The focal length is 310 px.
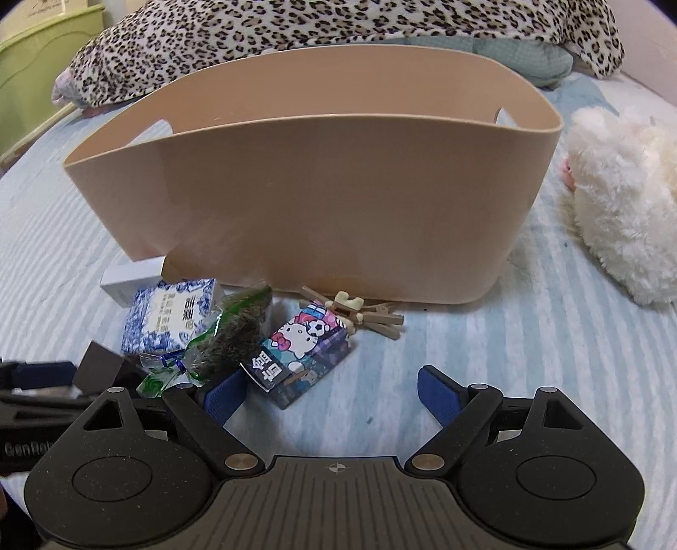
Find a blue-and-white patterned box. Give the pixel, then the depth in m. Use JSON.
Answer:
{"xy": [169, 317], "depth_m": 0.164}

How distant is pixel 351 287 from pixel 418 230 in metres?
0.058

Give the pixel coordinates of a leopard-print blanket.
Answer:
(295, 25)

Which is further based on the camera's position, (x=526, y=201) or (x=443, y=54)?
(x=443, y=54)

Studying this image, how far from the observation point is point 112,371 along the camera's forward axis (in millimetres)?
137

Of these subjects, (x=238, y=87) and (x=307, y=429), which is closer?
(x=307, y=429)

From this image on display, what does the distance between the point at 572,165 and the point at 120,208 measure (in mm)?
297

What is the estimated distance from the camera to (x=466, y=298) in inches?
6.63

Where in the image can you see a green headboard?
(38, 63)

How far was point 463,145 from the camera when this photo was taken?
0.299ft

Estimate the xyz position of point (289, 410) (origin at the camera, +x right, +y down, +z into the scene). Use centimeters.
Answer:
(-2.3, 5.7, 15.1)

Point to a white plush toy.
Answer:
[622,211]

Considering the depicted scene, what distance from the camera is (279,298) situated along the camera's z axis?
192 mm

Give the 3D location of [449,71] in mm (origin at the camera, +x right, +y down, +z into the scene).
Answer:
(96, -191, 205)

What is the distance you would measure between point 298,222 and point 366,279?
0.050 meters

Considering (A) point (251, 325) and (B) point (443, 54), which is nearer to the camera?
(A) point (251, 325)

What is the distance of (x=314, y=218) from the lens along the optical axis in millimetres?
134

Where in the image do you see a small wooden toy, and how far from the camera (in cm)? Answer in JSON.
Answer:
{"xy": [360, 315], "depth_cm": 16.6}

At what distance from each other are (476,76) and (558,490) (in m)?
0.270

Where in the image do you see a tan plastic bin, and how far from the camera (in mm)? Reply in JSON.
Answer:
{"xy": [321, 203], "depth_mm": 125}

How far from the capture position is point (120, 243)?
0.189 m

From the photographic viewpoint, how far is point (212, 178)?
0.400ft

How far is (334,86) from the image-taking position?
24.3cm
